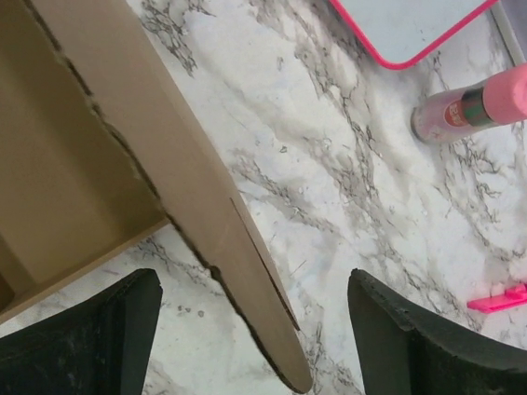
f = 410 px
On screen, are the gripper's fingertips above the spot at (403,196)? no
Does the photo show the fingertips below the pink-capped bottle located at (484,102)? yes
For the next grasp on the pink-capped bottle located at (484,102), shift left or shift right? right
